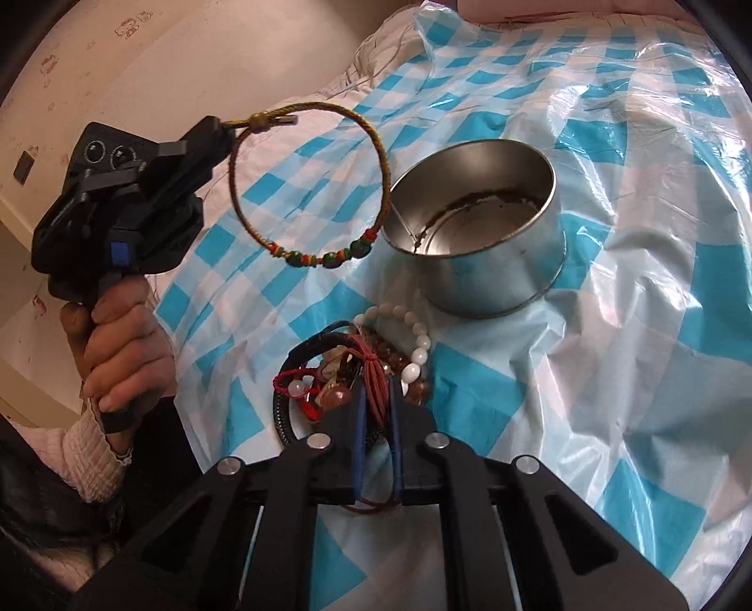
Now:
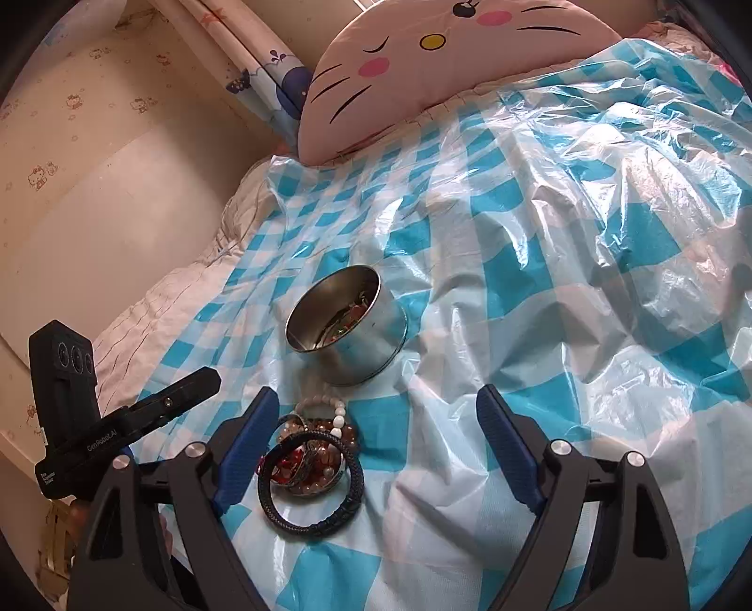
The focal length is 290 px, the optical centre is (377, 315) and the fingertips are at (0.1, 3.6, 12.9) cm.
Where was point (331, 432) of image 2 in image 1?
[395, 380]
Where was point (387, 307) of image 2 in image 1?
[549, 225]
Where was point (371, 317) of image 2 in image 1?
[525, 237]
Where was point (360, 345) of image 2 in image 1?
[490, 267]
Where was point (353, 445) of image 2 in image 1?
[415, 409]
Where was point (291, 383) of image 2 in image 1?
[376, 268]
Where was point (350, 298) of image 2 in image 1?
[495, 183]
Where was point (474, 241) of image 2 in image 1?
[692, 201]
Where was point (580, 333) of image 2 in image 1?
out of view
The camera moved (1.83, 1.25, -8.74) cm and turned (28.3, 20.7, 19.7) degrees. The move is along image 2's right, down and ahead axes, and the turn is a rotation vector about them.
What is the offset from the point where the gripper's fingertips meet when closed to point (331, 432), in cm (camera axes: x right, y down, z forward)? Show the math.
In image 1: (395, 380)
Lens distortion: small
Corrected for the turn = (395, 380) rotated by (-28.3, -20.7, -19.7) degrees = (336, 577)
Disparity in y = 577 − 432 = 145 px
Pixels from centre = 577 − 315 = 262 px
Depth = (focal length × move down − pixels from centre × move ahead) ÷ disparity = (290 × 1.25 − 262 × (-8.74)) ÷ 145 = (362.5 − (-2289.88)) ÷ 145 = 2652.38 ÷ 145 = 18.3 cm
Right of the camera ≈ -3.1 cm
Down from the camera ≈ 7.9 cm
Offset = (right, down, depth) − fingertips = (-3.1, 7.9, 18.3) − (0.1, 3.6, 12.9) = (-3.2, 4.3, 5.4) cm
Would closing now pinch that exact spot? no
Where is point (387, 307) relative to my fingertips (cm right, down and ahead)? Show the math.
In image 1: (549, 225)
Lens distortion: too large to triangulate
Depth ≈ 22.2 cm
Right of the camera = (x − centre x) × depth ÷ focal length = (387 − 377) × 22.2 ÷ 290 = 0.8 cm
Down from the camera = (y − centre y) × depth ÷ focal length = (307 − 315) × 22.2 ÷ 290 = -0.6 cm
Offset = (right, down, depth) − fingertips = (0.8, -0.6, 22.2) − (0.1, 3.6, 12.9) = (0.7, -4.2, 9.3) cm
Would closing now pinch that exact spot? no
